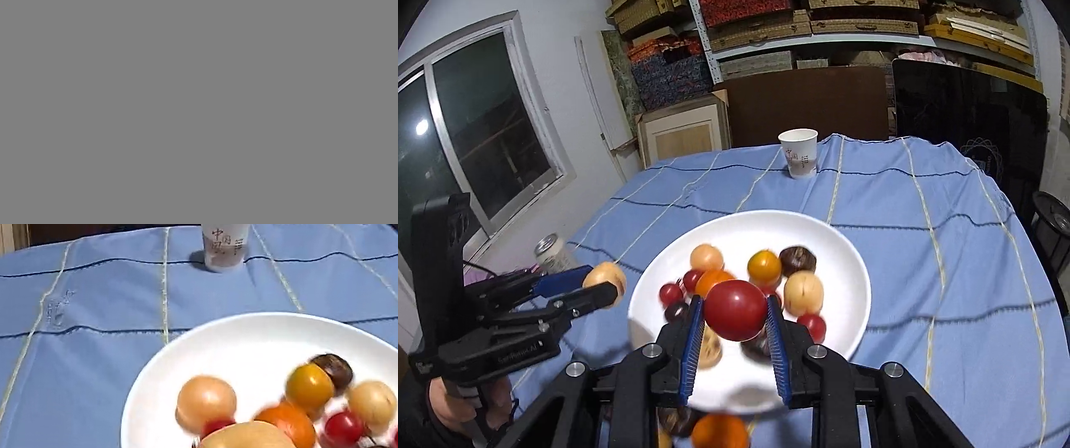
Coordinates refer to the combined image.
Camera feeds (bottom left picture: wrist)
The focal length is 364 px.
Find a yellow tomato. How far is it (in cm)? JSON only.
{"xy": [310, 386], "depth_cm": 26.9}
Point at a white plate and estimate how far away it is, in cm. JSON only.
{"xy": [250, 345], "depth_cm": 33.0}
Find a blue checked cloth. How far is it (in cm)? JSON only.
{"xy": [25, 351], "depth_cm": 33.2}
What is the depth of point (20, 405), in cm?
27.9
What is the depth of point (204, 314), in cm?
40.4
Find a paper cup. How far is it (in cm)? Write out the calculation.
Pixel: (226, 236)
Edge pixels: (202, 238), (249, 232)
Apparent span = √((249 - 202)² + (238 - 232)²) = 47 px
True span ≈ 6.0 cm
Distance from the camera = focal length × true span / apparent span = 364 × 6.0 / 47 = 46.5 cm
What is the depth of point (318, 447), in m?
0.267
